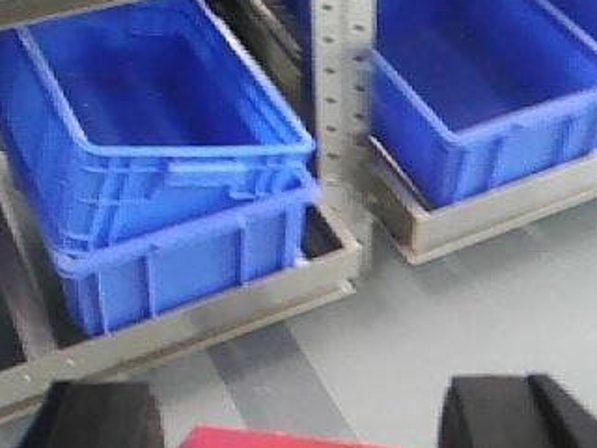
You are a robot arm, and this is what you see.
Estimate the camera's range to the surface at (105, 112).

Relative to the camera, the surface at (105, 112) sits at a depth of 141.8 cm.

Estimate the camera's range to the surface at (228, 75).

Relative to the camera, the surface at (228, 75) sits at a depth of 133.9 cm.

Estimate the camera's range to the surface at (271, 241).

Relative to the camera, the surface at (271, 241) sits at a depth of 125.3 cm.

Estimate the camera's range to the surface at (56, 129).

Relative to the camera, the surface at (56, 129) sits at a depth of 109.6 cm.

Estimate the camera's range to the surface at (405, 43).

Relative to the camera, the surface at (405, 43) sits at a depth of 171.5 cm.

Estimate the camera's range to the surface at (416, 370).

Relative to the camera, the surface at (416, 370) sits at a depth of 144.8 cm.

